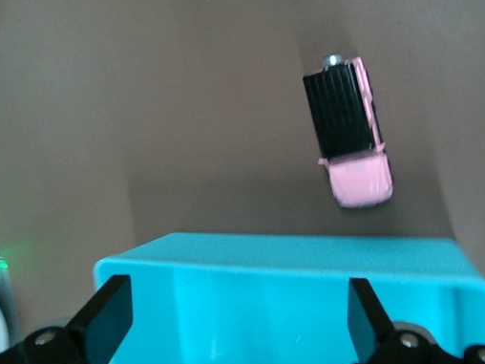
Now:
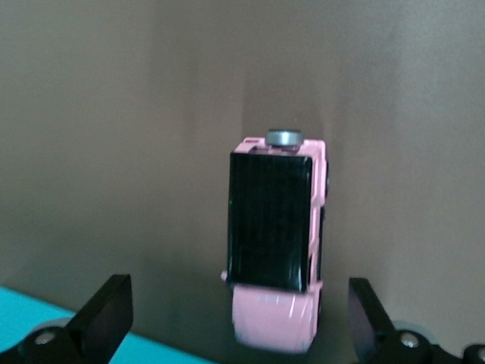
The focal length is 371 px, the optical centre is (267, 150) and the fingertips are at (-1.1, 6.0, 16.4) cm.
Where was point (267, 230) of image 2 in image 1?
[338, 116]
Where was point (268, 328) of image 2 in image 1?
[358, 186]
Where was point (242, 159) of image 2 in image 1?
[310, 79]
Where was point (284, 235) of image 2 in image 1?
[349, 115]
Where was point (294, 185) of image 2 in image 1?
[346, 83]
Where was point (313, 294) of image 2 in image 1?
[380, 153]
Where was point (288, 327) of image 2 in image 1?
[371, 181]
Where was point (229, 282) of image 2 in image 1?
[325, 164]
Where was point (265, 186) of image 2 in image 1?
[329, 90]
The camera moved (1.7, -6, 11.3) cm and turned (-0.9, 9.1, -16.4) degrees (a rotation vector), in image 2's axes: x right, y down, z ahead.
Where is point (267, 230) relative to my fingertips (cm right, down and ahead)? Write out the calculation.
In image 1: (338, 116)
Lens distortion: small
Without the rotation = (338, 116) rotated by (0.9, -9.1, 16.4) degrees = (286, 124)
Parallax in y = 124 - 230 = -106 px
Pixels from centre = 124 - 150 = -26 px
Depth = (focal length · move down - pixels from centre · move ahead) / parallax = (371 · (-6) - (-26) · 11.3) / (-106) = (-2226 - (-293.8)) / (-106) = -1932.2 / (-106) = 18.2 cm
Right of the camera = (x - centre x) · depth / focal length = (267 - 267) · 18.2 / 371 = 0.0 cm
Down from the camera = (y - centre y) · depth / focal length = (230 - 150) · 18.2 / 371 = 3.9 cm
Offset = (right, down, depth) - fingertips = (0.0, 3.9, 18.2) - (-1.1, 6.0, 16.4) = (1.1, -2.1, 1.8) cm
Between the fingers? no
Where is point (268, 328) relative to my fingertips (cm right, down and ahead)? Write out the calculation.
In image 1: (358, 186)
Lens distortion: small
Without the rotation = (358, 186) rotated by (0.9, -9.1, 16.4) degrees = (285, 195)
Parallax in y = 195 - 328 = -133 px
Pixels from centre = 195 - 150 = 45 px
Depth = (focal length · move down - pixels from centre · move ahead) / parallax = (371 · (-6) - 45 · 11.3) / (-133) = (-2226 - 508.5) / (-133) = -2734.5 / (-133) = 20.6 cm
Right of the camera = (x - centre x) · depth / focal length = (268 - 267) · 20.6 / 371 = 0.1 cm
Down from the camera = (y - centre y) · depth / focal length = (328 - 150) · 20.6 / 371 = 9.9 cm
Offset = (right, down, depth) - fingertips = (0.1, 9.9, 20.6) - (-1.1, 6.0, 16.4) = (1.2, 3.9, 4.2) cm
Between the fingers? no
